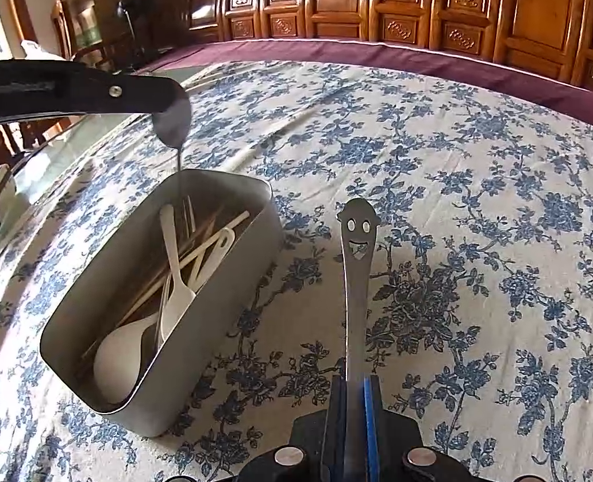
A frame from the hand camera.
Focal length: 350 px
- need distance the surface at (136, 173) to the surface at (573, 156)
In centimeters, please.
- 57.7 centimetres
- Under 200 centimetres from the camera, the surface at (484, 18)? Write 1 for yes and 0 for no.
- 1
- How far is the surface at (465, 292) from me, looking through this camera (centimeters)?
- 24.0 centimetres
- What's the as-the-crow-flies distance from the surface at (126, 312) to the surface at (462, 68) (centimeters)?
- 100.3 centimetres
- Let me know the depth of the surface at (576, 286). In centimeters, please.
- 22.4 centimetres
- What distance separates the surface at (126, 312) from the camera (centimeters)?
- 28.0 centimetres
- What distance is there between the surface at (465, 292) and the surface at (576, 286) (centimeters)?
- 10.6 centimetres
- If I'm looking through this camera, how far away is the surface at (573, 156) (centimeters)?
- 34.7 centimetres
